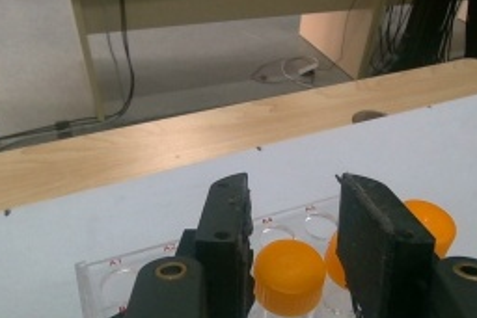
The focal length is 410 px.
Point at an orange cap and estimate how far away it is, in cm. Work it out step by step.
Pixel: (287, 265)
Endpoints: (289, 240), (289, 315)
Apparent size = 315 − 240 = 75 px
Real size ≈ 1.9 cm
Distance = focal length × real size ÷ apparent size = 410 × 1.9 ÷ 75 = 10.4 cm
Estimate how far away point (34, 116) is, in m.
1.550
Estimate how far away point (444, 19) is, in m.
1.332
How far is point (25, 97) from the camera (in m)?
1.639
